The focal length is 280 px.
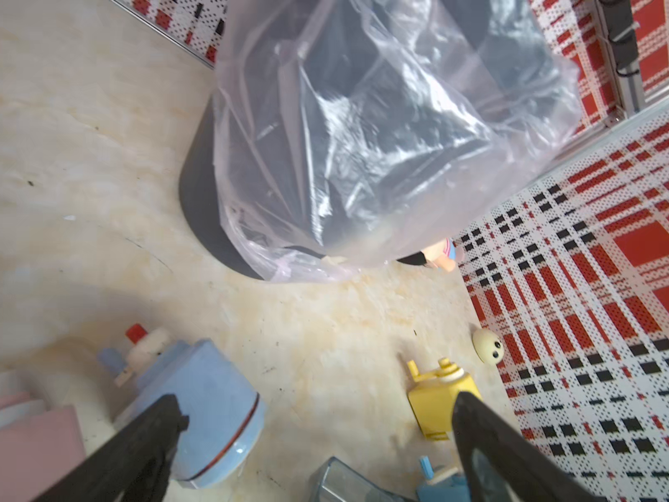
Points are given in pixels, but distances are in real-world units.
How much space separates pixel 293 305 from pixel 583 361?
675mm

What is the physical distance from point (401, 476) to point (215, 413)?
0.288m

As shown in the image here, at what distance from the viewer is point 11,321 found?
6.66 inches

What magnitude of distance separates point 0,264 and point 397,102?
0.891ft

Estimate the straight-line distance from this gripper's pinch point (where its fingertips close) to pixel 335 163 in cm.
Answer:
10.3

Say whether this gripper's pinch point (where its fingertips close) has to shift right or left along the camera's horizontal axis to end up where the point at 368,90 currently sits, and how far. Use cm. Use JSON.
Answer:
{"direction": "right", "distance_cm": 2.2}

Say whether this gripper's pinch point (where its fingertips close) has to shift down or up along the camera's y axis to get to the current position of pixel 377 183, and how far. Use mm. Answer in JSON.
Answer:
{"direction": "up", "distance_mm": 82}

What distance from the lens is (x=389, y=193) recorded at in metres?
0.152

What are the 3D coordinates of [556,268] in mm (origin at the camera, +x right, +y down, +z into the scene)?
(534, 40, 723)

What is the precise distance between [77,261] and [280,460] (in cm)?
23.1

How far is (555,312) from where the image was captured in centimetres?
70.3

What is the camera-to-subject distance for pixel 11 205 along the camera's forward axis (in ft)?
0.633

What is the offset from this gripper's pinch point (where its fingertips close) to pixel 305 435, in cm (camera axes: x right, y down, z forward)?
(-2.3, 12.0, 18.3)

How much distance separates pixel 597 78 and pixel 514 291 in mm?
465

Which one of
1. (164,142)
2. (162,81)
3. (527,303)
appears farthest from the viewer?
(527,303)

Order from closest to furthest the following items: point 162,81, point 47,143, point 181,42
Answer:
point 47,143 < point 162,81 < point 181,42

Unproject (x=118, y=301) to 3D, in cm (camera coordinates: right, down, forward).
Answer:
(-17.4, 3.8, 21.5)

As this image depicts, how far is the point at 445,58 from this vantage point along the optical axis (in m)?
0.136

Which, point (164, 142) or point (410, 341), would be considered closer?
point (164, 142)

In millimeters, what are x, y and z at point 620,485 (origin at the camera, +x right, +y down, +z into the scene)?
(526, 406, 564)

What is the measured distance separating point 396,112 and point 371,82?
0.059 feet

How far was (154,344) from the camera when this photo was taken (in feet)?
0.521

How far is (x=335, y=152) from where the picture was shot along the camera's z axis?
14.1 cm

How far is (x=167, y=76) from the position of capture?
36.1 cm

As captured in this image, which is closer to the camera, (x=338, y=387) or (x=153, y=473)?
(x=153, y=473)

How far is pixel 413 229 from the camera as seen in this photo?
18.3 cm

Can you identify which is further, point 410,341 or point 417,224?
point 410,341
